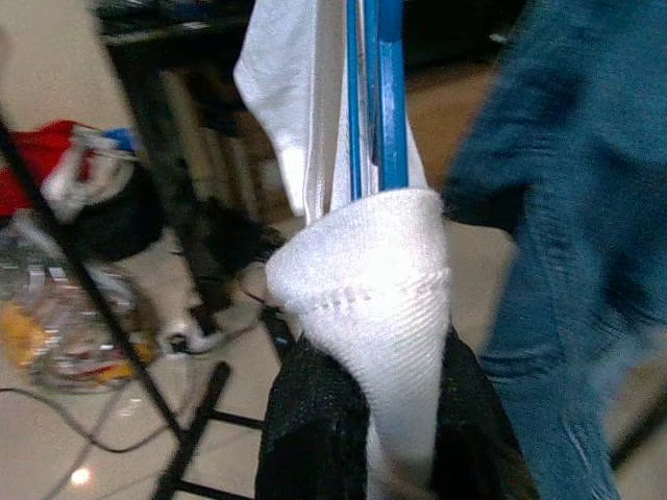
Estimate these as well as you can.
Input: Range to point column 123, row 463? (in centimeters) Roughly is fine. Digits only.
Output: 88
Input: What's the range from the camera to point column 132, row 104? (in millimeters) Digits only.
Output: 836
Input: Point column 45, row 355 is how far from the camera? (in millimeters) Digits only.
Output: 949
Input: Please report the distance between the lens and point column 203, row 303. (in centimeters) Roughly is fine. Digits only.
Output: 111
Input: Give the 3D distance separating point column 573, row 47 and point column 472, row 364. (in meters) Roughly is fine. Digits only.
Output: 0.20
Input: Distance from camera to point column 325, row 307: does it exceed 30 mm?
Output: Yes.
